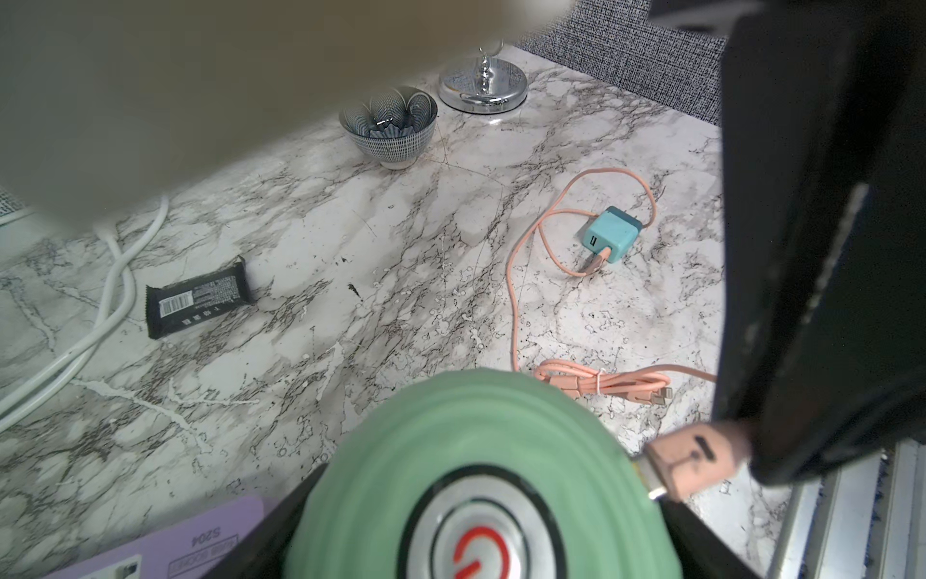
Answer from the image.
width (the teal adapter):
4.4 cm.
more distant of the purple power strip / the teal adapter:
The teal adapter.
